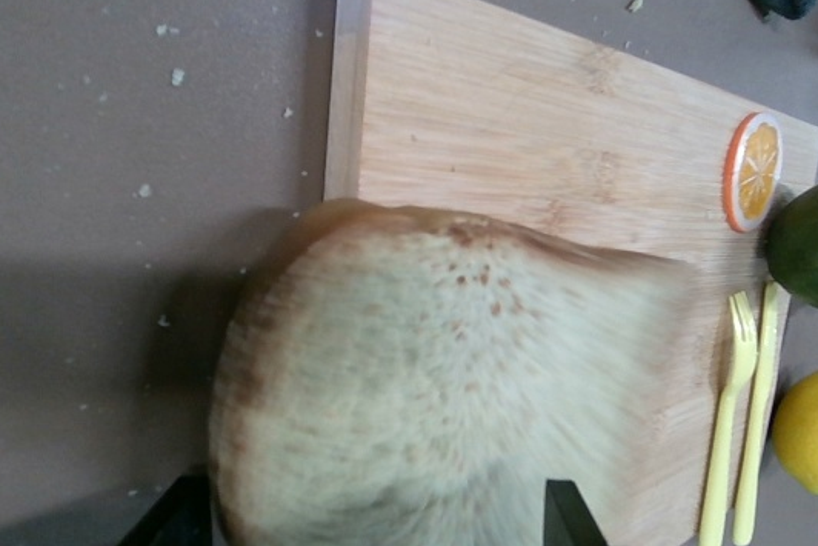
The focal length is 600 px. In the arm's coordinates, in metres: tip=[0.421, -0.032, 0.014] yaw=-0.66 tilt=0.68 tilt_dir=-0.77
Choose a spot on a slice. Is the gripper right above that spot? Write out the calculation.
Slice: pixel (754, 157)
Where the gripper would land: (382, 496)
Gap right in the image ≈ 0.225 m
Gap up in the image ≈ 0.092 m
Image right, in the arm's axes = (cos(yaw), sin(yaw)) = (cos(-0.66), sin(-0.66)) = (0.790, -0.613)
Image up, in the arm's axes = (-sin(yaw), cos(yaw)) = (0.613, 0.790)
Move = gap right · image right + gap up · image up = 0.225 · (0.790, -0.613) + 0.092 · (0.613, 0.790) = (0.234, -0.065) m
Target = tip + move = (0.421, -0.032) + (0.234, -0.065) = (0.655, -0.097) m
Length of the move = √(0.234² + (-0.065)²) = 0.243 m
Lined up (within 0.02 m)? 0.243 ≥ 0.02, so no
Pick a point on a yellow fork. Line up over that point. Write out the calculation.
Yellow fork: pixel (744, 326)
Where the gripper would land: (382, 496)
Gap right in the image ≈ 0.229 m
Gap up in the image ≈ 0.007 m
Image right, in the arm's axes = (cos(yaw), sin(yaw)) = (cos(-0.66), sin(-0.66)) = (0.790, -0.613)
Image up, in the arm's axes = (-sin(yaw), cos(yaw)) = (0.613, 0.790)
Move = gap right · image right + gap up · image up = 0.229 · (0.790, -0.613) + 0.007 · (0.613, 0.790) = (0.185, -0.135) m
Target = tip + move = (0.421, -0.032) + (0.185, -0.135) = (0.606, -0.167) m
Length of the move = √(0.185² + (-0.135)²) = 0.229 m
Already lined up (within 0.02 m)? 0.229 ≥ 0.02, so no
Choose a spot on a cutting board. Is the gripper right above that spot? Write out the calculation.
Cutting board: pixel (471, 106)
Where the gripper would land: (382, 496)
Gap right in the image ≈ 0.038 m
Gap up in the image ≈ 0.106 m
Image right, in the arm's axes = (cos(yaw), sin(yaw)) = (cos(-0.66), sin(-0.66)) = (0.790, -0.613)
Image up, in the arm's axes = (-sin(yaw), cos(yaw)) = (0.613, 0.790)
Move = gap right · image right + gap up · image up = 0.038 · (0.790, -0.613) + 0.106 · (0.613, 0.790) = (0.095, 0.060) m
Target = tip + move = (0.421, -0.032) + (0.095, 0.060) = (0.516, 0.028) m
Length of the move = √(0.095² + 0.060²) = 0.112 m
Lined up (within 0.02 m)? 0.112 ≥ 0.02, so no
